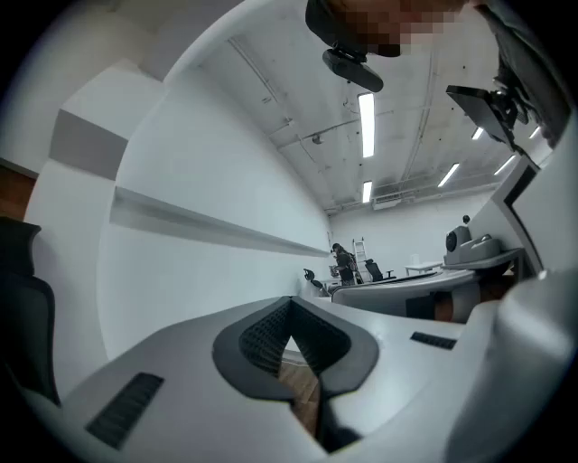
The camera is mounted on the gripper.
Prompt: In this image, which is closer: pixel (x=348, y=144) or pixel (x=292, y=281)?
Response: Pixel (x=292, y=281).

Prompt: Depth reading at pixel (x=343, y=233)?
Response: About 5.05 m.

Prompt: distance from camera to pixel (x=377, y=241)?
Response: About 4.38 m.

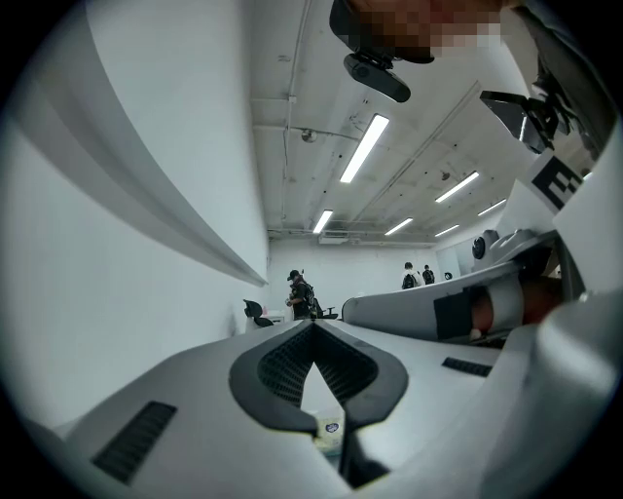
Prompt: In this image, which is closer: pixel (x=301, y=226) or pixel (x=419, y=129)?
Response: Pixel (x=419, y=129).

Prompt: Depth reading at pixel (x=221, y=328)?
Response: About 1.10 m.

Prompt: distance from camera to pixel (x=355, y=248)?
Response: About 5.62 m.

